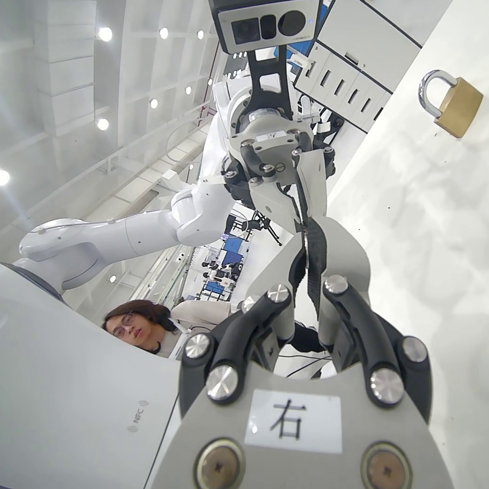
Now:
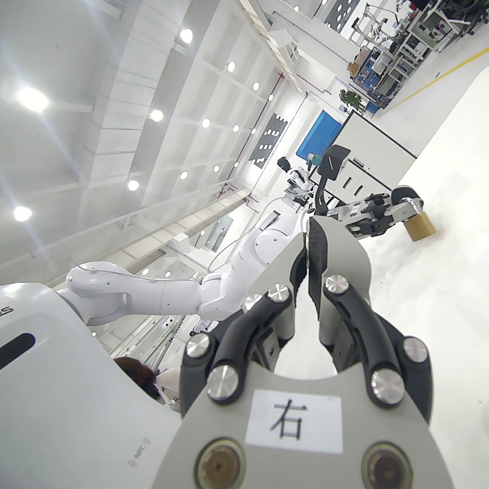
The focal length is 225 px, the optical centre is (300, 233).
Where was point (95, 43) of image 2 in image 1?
out of view
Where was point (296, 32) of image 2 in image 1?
out of view
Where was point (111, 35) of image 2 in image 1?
out of view
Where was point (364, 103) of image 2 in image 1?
out of view
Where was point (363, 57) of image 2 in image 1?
out of view
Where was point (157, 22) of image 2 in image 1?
out of view
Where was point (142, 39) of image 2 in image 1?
out of view
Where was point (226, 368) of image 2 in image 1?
on the gripper
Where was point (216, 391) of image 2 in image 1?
on the gripper
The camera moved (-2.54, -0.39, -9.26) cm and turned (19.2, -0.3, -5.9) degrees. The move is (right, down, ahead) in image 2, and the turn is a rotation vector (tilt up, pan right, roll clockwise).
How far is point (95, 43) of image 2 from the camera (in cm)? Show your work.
In image 1: out of view, so can't triangulate
Estimated depth ≈ 293.3 cm
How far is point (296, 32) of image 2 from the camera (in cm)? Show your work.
In image 1: out of view, so can't triangulate
Estimated depth ≈ 528.9 cm
